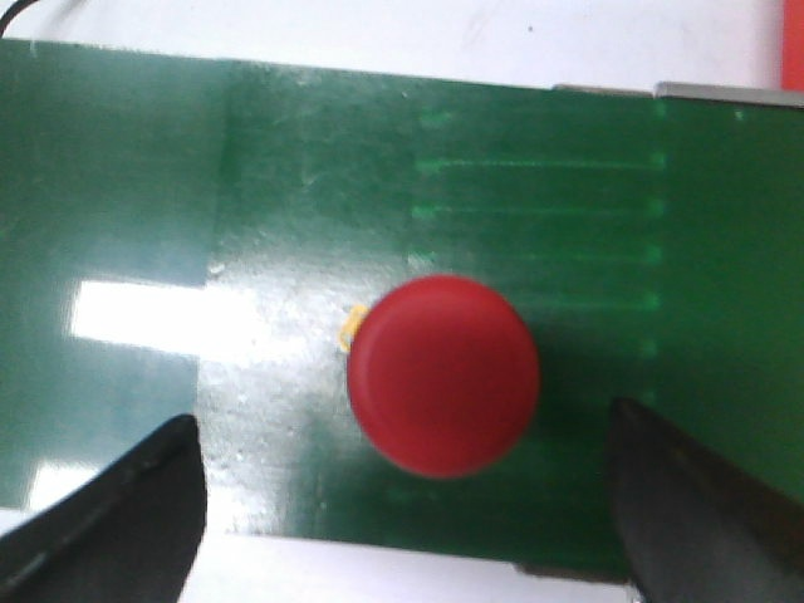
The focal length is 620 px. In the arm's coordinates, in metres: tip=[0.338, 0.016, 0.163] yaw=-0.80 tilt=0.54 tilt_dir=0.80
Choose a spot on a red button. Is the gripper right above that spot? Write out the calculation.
Red button: pixel (442, 374)
Going straight down, the gripper lands at: (415, 449)
Error right in the picture: about 0.006 m
Error up in the picture: about 0.015 m
Picture right, in the arm's axes = (cos(yaw), sin(yaw)) = (cos(-0.80), sin(-0.80)) = (0.697, -0.717)
Picture up, in the arm's axes = (-sin(yaw), cos(yaw)) = (0.717, 0.697)
Move = error right * picture right + error up * picture up = 0.006 * (0.697, -0.717) + 0.015 * (0.717, 0.697) = (0.015, 0.006) m
New position = tip + move = (0.338, 0.016) + (0.015, 0.006) = (0.353, 0.022) m
Length of the move = sqrt(0.015^2 + 0.006^2) = 0.016 m
Lined up (within 0.02 m)? 0.016 < 0.02, so yes
